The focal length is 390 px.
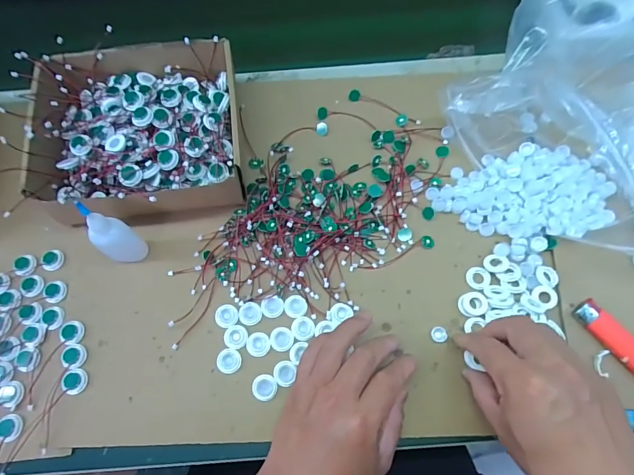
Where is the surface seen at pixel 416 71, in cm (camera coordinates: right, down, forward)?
(12.5, -21.0, 51.1)

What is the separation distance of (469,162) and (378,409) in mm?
292

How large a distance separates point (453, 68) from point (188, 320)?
44.8cm

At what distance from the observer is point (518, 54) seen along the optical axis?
0.420 m

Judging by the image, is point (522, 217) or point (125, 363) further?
point (522, 217)

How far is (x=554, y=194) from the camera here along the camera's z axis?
16.44 inches

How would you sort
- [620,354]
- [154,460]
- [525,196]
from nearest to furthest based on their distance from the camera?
[154,460]
[620,354]
[525,196]

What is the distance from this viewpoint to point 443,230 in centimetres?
42.4

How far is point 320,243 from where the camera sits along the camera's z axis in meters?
0.398

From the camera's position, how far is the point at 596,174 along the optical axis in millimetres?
425

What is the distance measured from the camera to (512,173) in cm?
43.2

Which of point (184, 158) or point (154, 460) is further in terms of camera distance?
point (184, 158)

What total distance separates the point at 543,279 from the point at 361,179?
20.9cm

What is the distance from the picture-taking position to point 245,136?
459 mm

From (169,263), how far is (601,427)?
39.0 centimetres

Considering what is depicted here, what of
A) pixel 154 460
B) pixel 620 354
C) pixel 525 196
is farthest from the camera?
pixel 525 196

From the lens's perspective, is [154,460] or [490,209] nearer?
[154,460]

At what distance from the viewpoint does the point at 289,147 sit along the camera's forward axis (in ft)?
1.469

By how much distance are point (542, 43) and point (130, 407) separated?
541mm

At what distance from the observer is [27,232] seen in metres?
0.409

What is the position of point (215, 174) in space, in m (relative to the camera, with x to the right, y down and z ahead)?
(-0.109, -0.067, 0.408)

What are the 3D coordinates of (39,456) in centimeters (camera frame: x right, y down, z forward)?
(-24.1, 19.1, 31.5)

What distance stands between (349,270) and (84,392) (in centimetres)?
28.2
